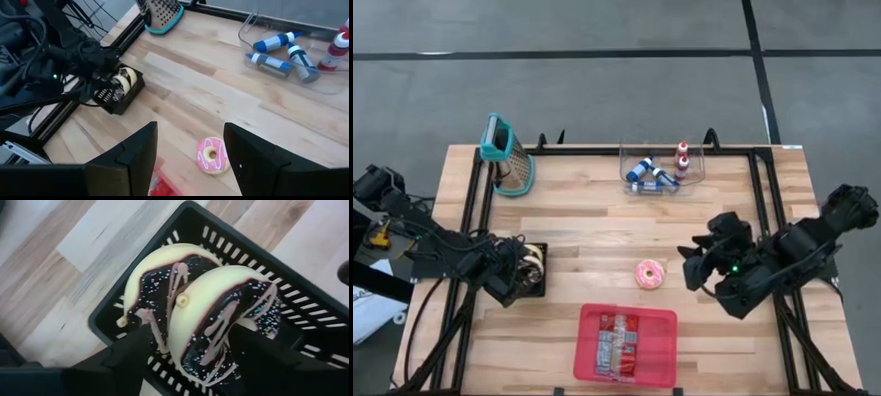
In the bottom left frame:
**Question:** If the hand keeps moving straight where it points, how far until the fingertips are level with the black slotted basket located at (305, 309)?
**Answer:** About 0.018 metres, forward only.

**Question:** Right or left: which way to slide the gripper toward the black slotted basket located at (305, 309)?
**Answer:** Right, judging by the image.

